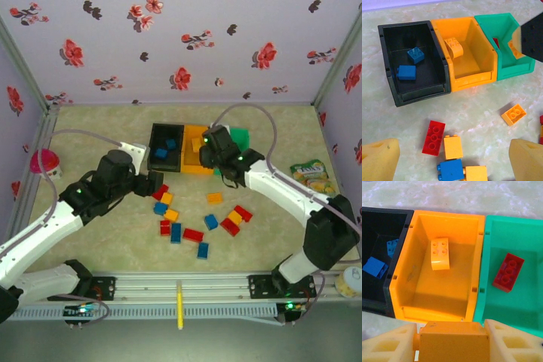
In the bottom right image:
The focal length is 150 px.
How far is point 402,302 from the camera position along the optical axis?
22.8cm

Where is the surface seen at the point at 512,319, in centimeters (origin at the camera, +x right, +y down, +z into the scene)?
(10.1, 8.0, 25.0)

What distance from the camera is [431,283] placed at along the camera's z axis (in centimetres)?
28.0

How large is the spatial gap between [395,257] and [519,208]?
0.941 feet

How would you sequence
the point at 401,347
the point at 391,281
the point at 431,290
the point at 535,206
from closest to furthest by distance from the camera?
the point at 401,347, the point at 391,281, the point at 431,290, the point at 535,206

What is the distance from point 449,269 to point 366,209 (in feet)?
0.616

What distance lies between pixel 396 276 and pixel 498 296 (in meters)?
0.175

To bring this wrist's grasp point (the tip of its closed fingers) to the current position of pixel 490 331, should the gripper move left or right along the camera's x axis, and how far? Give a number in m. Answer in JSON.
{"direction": "right", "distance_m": 0.021}

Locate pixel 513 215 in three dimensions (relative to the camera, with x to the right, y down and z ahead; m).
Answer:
(0.133, -0.123, 0.326)

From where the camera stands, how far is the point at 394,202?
1.200 feet

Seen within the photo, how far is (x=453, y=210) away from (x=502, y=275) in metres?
0.190

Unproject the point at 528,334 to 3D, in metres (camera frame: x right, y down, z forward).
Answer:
(0.037, 0.031, 0.072)

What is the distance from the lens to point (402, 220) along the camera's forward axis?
0.267m

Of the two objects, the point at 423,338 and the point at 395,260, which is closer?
the point at 423,338

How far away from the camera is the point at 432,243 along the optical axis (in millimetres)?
267

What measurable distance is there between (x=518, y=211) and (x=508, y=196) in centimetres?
4.8

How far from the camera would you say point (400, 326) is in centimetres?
26.2

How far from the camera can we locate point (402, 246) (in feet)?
0.738

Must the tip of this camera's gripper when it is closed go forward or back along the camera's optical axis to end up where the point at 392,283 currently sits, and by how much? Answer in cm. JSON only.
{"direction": "forward", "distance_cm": 11.2}

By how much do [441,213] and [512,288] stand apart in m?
0.170

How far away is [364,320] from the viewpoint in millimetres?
268

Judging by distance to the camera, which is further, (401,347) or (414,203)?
(414,203)

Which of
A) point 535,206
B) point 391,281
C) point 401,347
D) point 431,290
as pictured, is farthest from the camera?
point 535,206

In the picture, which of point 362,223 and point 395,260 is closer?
point 395,260

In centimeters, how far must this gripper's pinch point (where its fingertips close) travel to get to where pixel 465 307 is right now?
17.1

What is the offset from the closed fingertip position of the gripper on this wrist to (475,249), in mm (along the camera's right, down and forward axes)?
(35, -70, 124)

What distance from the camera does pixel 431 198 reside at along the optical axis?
0.361 meters
